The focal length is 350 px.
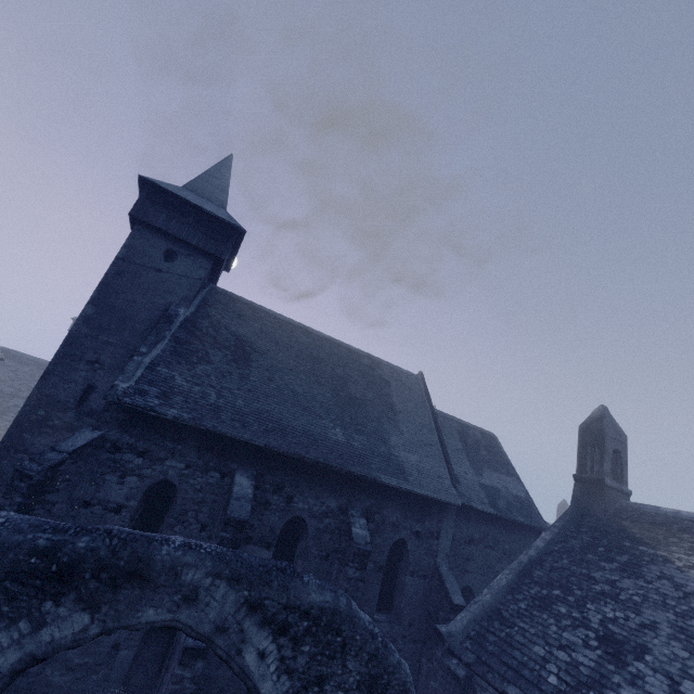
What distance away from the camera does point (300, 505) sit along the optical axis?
38.8 feet

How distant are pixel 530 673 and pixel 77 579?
11480 millimetres

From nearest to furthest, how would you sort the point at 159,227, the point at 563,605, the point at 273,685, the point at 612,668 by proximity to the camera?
the point at 273,685, the point at 612,668, the point at 563,605, the point at 159,227

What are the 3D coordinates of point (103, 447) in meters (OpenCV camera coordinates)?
(-6.82, 2.81, 9.73)

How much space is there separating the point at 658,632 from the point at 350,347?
47.7 feet

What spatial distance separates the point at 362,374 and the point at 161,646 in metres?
12.0

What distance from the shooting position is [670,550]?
37.2 feet

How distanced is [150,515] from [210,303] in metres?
8.49

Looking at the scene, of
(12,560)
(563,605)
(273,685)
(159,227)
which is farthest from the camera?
(159,227)

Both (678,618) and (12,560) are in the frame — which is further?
(678,618)

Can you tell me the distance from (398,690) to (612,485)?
12362 millimetres

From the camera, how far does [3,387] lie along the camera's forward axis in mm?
28391

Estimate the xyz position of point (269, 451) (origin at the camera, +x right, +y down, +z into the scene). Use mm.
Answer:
(-2618, 3534, 11719)

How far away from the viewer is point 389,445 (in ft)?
48.3

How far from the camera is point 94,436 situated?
946 centimetres

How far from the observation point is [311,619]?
23.1 feet

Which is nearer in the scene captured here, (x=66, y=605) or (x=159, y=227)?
(x=66, y=605)

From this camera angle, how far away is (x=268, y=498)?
37.4 feet

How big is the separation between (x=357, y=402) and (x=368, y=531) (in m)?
5.30

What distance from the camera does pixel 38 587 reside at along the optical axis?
5703mm

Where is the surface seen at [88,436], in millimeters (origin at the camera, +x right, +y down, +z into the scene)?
(-7051, 2439, 9461)

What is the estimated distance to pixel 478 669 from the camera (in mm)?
10203

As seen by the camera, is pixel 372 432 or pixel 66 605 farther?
pixel 372 432
